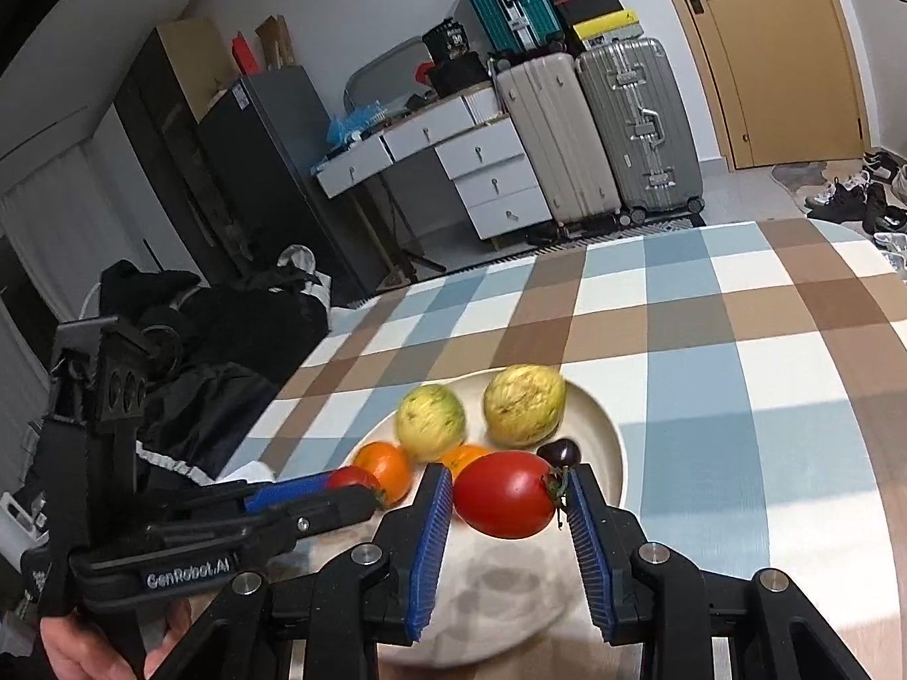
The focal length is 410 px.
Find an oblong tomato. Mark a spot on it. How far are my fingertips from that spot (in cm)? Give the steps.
Where the fingertips would meet: pixel (511, 491), depth ≈ 12.9 cm
Oblong tomato: pixel (501, 492), depth ≈ 11.6 cm
Ahead = object depth − fingertip depth = 11.6 − 12.9 = -1.3 cm
Right of the fingertips ≈ -0.3 cm
Down from the fingertips ≈ -0.3 cm
Total distance = √(ahead² + right² + down²) = √((-1.3)² + (-0.3)² + (-0.3)²) = 1.4 cm
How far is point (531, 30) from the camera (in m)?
1.159
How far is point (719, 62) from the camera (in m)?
1.393
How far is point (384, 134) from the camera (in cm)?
149.0
